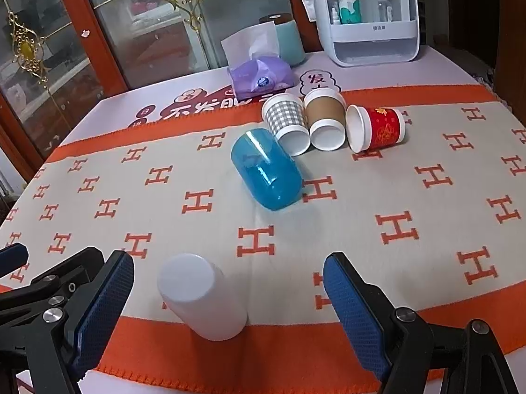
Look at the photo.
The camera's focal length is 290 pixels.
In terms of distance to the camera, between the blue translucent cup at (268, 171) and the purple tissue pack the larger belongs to the purple tissue pack.
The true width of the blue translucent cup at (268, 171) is 6.9 centimeters.
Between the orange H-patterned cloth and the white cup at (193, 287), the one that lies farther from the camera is the orange H-patterned cloth.
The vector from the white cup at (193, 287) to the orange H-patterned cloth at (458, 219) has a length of 32.4 centimeters.
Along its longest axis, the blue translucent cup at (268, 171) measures 11.8 centimeters.
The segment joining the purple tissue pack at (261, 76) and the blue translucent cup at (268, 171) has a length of 33.2 centimeters.
